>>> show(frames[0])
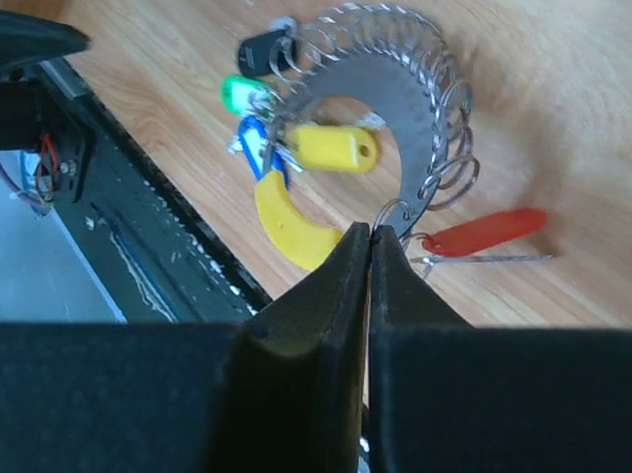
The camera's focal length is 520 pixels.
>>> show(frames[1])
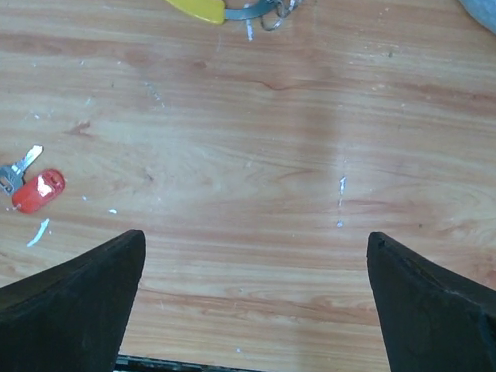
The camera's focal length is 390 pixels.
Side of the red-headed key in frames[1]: left.
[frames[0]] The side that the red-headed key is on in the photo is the right.
